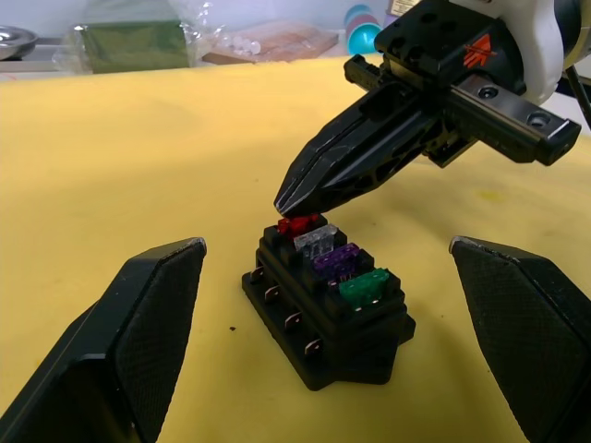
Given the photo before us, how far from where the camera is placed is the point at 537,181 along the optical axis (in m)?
0.286

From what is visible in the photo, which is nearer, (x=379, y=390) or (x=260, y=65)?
(x=379, y=390)

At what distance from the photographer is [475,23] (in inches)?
5.33

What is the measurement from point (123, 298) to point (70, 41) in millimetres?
456

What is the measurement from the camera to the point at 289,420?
0.404 ft

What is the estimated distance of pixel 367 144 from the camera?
0.147 m

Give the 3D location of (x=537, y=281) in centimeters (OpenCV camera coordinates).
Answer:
(4.9, 1.3, 6.9)

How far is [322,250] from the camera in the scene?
15.1cm

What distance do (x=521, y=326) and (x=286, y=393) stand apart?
8.6 cm

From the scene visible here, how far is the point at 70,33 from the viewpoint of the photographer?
404 mm

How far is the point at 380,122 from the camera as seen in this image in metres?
0.147

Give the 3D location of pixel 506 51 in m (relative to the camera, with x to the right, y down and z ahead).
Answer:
(0.085, -0.064, 0.139)

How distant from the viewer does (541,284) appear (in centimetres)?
6.8

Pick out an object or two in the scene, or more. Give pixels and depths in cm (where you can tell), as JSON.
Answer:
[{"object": "purple fuse", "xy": [337, 261], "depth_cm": 14.1}, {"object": "yellow mat", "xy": [139, 166]}, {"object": "pale grey fuse", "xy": [316, 240], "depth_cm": 14.9}, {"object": "green fuse", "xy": [365, 287], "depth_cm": 13.3}, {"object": "fuse box", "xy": [325, 309], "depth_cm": 13.2}, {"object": "red fuse", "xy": [297, 224], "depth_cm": 15.7}]

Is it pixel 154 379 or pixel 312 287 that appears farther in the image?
pixel 312 287

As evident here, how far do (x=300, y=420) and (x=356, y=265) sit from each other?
0.194 feet

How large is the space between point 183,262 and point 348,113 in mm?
107

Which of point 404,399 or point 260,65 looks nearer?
point 404,399
